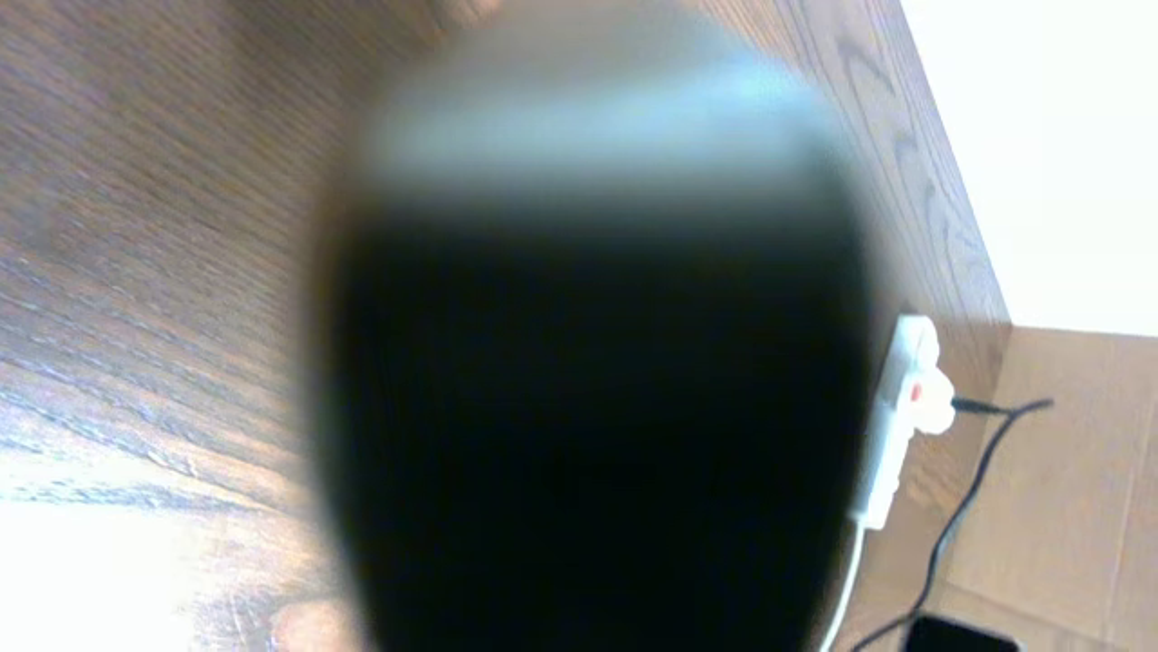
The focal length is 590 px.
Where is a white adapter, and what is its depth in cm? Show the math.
Location: (914, 390)
Endpoints: (875, 528), (937, 333)
Apparent size = √((937 - 875)² + (528 - 333)²) = 205 px
Physical size ≈ 19.7 cm
Depth = focal length · physical size / apparent size = 590 · 19.7 / 205 = 56.7 cm
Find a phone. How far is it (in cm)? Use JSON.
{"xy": [934, 627], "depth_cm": 23.2}
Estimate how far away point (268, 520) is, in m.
0.210
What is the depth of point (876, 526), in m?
0.556
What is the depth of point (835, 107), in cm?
45.0
